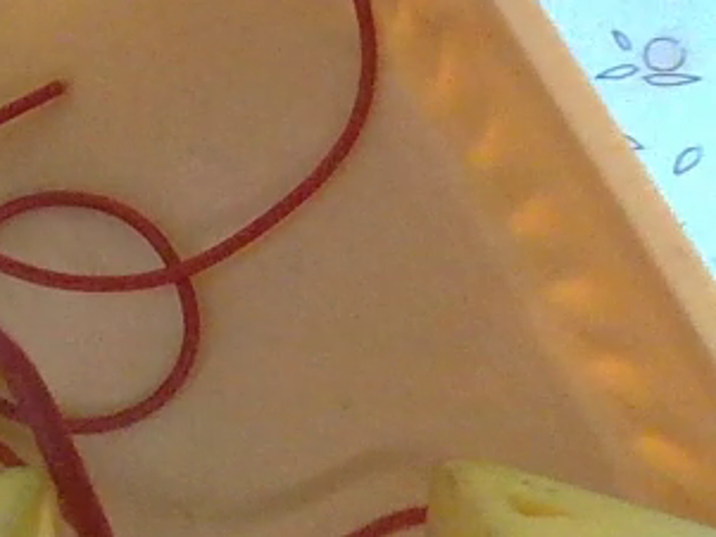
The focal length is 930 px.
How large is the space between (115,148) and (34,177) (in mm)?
20

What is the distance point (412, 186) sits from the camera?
0.191 metres

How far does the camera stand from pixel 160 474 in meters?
0.194

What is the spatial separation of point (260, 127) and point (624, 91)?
7.4 centimetres

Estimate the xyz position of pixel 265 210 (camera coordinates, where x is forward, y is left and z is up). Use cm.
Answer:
(19.4, 2.0, 1.2)

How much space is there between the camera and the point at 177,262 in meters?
0.193

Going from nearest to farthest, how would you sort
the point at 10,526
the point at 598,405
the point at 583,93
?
1. the point at 10,526
2. the point at 583,93
3. the point at 598,405

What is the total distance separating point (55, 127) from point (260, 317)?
6.2cm

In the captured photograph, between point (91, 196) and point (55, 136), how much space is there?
0.017 metres

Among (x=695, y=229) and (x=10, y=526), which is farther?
(x=695, y=229)

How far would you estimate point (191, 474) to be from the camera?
0.193 m

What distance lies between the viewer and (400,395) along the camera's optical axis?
0.624 feet

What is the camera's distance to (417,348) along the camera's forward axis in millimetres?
190

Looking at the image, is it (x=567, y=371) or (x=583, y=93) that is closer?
(x=583, y=93)

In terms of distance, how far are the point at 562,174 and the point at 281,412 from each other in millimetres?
82

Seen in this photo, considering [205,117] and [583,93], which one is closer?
[583,93]

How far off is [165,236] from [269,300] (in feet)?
0.083

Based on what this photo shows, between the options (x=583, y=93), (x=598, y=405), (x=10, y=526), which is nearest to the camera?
(x=10, y=526)

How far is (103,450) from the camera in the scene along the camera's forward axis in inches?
7.67

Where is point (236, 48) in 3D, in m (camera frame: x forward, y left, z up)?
(0.195, 0.026, 0.047)

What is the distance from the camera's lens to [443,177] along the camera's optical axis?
0.190 m

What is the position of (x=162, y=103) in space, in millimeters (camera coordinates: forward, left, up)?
(196, 42, 36)

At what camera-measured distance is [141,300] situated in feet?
0.641
